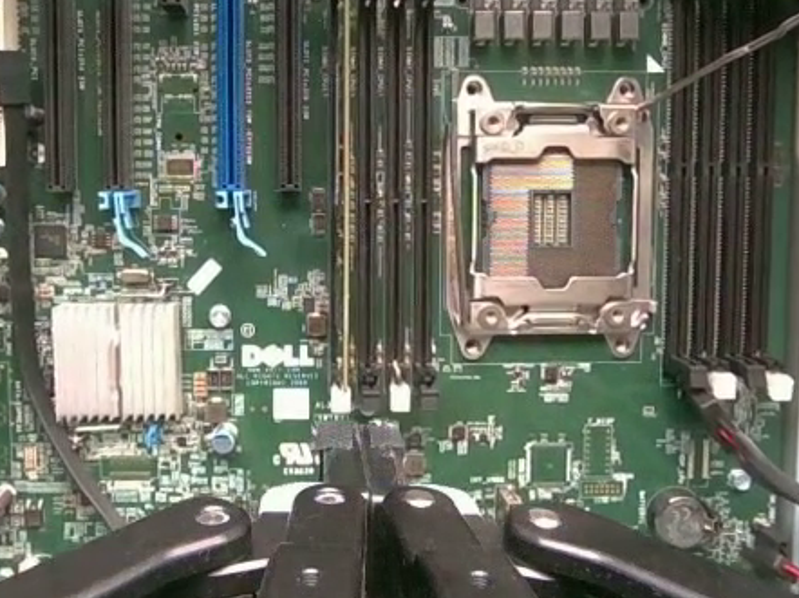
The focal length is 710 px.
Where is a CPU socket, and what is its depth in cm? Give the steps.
Pixel: (548, 208)
Edges: (549, 103), (549, 335)
Apparent size = 335 - 103 = 232 px
True size ≈ 8.4 cm
Depth = focal length × true size / apparent size = 710 × 8.4 / 232 = 25.7 cm
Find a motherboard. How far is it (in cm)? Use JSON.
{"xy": [364, 174], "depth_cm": 25.8}
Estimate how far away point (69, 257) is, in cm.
26.1
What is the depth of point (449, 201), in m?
0.259
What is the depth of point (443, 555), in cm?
9.0
